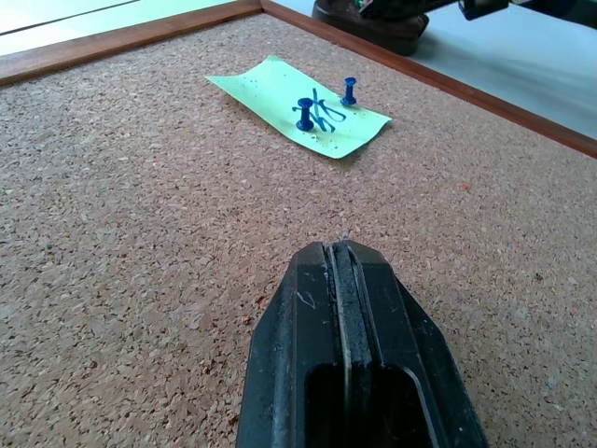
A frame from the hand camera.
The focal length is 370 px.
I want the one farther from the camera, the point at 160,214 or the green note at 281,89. The more distant is the green note at 281,89.
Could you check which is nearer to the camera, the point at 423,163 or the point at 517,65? The point at 423,163 is in front.
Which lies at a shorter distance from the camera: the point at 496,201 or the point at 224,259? I'd say the point at 224,259.
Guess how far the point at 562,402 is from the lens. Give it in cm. Approximately 10.0 cm.
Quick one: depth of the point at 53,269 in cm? That's 9.7 cm.
